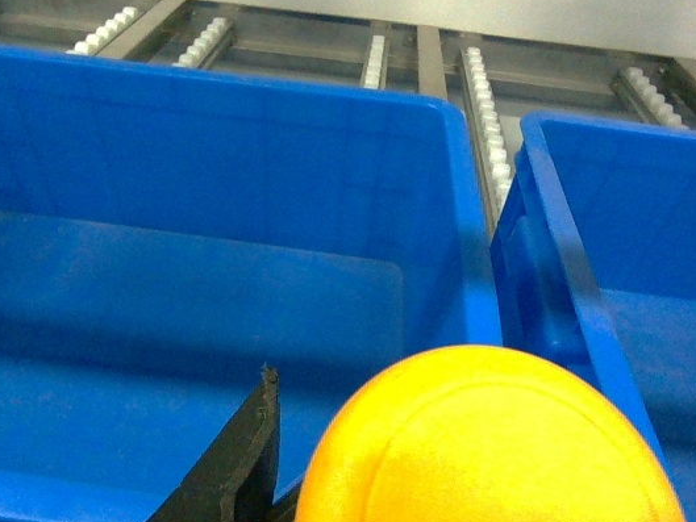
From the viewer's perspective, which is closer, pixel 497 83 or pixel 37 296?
pixel 37 296

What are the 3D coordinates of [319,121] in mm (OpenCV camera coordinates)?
(-23, -106, 404)

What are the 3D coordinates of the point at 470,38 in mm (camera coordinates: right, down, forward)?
(222, -405, 980)

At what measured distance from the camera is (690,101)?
913 millimetres

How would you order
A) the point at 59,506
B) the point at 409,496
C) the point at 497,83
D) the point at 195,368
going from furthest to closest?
the point at 497,83
the point at 195,368
the point at 59,506
the point at 409,496

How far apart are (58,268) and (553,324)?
0.401m

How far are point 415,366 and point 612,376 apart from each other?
0.195 metres

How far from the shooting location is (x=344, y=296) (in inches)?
17.97

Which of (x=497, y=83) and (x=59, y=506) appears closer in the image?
(x=59, y=506)

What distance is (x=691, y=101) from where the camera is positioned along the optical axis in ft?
2.984

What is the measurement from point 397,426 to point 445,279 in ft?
0.816

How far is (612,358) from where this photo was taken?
0.238 meters

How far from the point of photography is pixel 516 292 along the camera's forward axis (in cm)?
33.7

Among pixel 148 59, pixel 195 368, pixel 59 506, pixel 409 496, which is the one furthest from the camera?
pixel 148 59

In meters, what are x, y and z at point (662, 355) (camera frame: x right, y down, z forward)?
(0.266, 0.081, 0.450)

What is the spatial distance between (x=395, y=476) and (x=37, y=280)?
0.464 meters

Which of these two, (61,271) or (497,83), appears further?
(497,83)

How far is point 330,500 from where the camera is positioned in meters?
0.063

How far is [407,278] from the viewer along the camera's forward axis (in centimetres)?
45.9

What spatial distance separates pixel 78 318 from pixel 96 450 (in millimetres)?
121

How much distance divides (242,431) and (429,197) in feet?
1.118

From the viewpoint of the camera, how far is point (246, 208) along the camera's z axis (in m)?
0.466

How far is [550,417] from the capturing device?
0.065m
